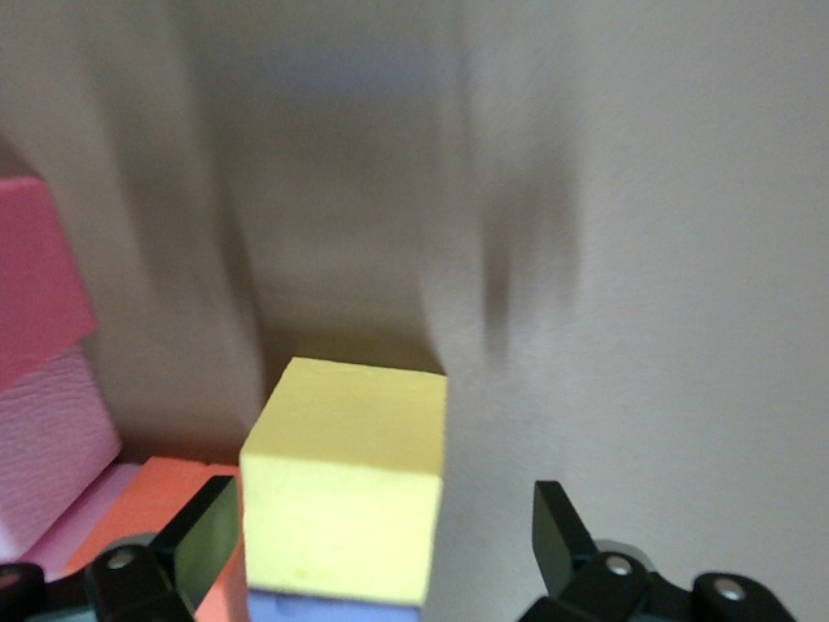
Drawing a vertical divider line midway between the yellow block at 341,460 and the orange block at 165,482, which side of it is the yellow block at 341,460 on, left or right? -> right
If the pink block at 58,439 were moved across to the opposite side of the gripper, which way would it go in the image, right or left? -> right
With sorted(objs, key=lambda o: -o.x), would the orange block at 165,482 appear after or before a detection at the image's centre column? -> after
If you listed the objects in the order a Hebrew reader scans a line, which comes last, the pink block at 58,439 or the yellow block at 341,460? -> the pink block
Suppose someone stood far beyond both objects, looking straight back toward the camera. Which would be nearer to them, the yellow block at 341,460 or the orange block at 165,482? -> the orange block
